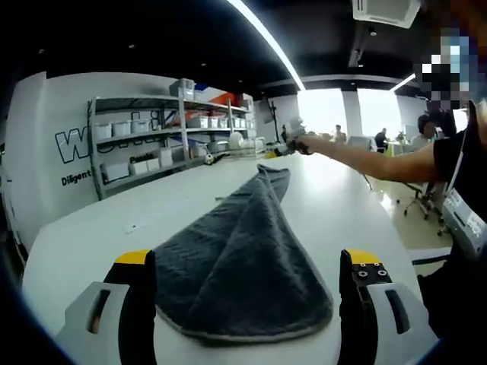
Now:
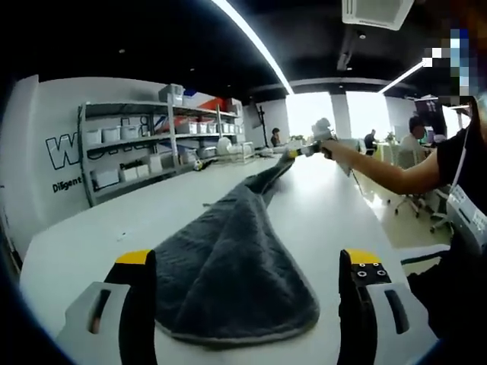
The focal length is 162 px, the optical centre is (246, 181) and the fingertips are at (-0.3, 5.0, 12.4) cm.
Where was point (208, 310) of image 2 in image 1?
[221, 306]
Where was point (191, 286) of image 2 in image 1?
[204, 281]
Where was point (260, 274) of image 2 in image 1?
[276, 270]
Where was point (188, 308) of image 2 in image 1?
[200, 303]
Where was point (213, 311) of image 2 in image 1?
[226, 307]
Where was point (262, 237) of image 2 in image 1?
[276, 232]
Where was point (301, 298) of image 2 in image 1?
[315, 295]
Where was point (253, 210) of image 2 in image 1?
[267, 204]
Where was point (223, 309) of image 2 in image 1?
[236, 304]
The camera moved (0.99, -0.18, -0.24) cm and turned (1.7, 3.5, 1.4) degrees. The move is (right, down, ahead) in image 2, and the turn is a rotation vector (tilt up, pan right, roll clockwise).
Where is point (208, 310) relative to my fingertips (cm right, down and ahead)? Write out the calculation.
In image 1: (221, 306)
Lens distortion: too large to triangulate
Depth ~ 13.3 cm
Right of the camera ~ -4.2 cm
Down from the camera ~ 14.3 cm
Offset = (right, down, depth) - fingertips = (-4.2, 14.3, 13.3) - (-0.3, 5.0, 12.4) = (-3.9, 9.3, 0.9) cm
Between the fingers? no
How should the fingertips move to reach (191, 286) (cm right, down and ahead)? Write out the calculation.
In image 1: (204, 281)
Lens distortion: too large to triangulate
Depth ~ 17.1 cm
Right of the camera ~ -7.3 cm
Down from the camera ~ 13.8 cm
Offset = (right, down, depth) - fingertips = (-7.3, 13.8, 17.1) - (-0.3, 5.0, 12.4) = (-7.0, 8.8, 4.7) cm
Between the fingers? no
